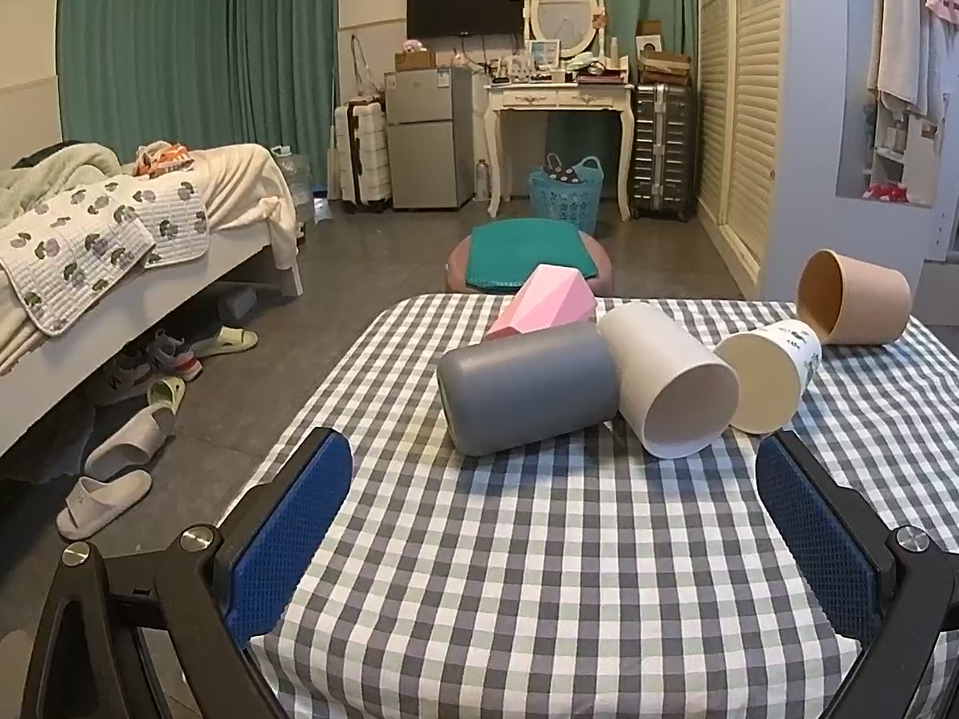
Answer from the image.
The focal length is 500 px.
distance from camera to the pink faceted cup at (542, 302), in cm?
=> 39.0 cm
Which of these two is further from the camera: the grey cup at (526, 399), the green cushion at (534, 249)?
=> the green cushion
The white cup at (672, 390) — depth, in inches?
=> 10.8 in
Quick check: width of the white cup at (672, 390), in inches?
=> 2.5 in
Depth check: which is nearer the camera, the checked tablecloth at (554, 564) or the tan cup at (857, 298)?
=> the checked tablecloth
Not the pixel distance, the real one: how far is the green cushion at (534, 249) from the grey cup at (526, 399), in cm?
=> 51.1 cm
